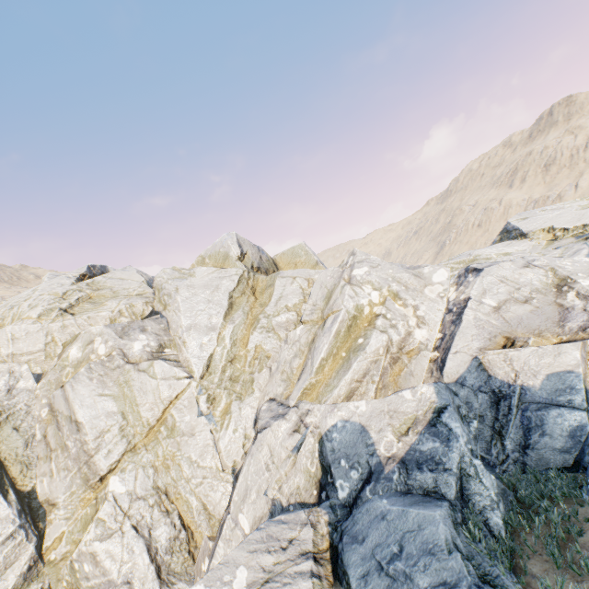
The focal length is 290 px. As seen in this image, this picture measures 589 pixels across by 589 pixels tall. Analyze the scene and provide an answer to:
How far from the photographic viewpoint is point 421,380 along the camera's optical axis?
10078mm

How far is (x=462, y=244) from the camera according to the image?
73938 mm

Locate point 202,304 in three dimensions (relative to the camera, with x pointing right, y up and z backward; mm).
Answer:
(-5422, -567, -17266)

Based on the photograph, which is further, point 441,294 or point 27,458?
point 27,458

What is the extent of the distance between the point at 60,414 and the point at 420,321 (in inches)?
717

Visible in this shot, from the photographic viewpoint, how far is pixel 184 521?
12453mm

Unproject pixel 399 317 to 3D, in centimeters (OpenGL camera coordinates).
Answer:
(399, -89, -1116)

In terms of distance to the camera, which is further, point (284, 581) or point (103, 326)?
point (103, 326)

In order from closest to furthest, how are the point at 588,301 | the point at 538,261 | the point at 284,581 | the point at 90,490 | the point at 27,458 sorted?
the point at 284,581, the point at 588,301, the point at 538,261, the point at 90,490, the point at 27,458

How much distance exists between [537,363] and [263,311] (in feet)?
40.3

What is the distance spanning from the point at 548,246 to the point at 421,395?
14336 millimetres

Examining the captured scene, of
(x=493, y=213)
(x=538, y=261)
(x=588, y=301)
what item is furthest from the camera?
(x=493, y=213)

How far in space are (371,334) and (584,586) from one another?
289 inches

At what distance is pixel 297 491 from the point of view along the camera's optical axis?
9172mm

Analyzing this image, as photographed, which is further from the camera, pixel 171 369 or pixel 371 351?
pixel 171 369

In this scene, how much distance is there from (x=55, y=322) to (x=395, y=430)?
2026 centimetres

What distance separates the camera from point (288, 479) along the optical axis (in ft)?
31.4

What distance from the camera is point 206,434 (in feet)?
44.2

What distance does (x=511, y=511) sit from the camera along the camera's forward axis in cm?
599

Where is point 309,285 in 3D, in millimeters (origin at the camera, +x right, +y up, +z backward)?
(930, 535, -18031)

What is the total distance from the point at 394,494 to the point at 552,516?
2.94 metres

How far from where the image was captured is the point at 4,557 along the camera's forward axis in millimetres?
12703

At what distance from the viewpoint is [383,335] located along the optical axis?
10.9 meters
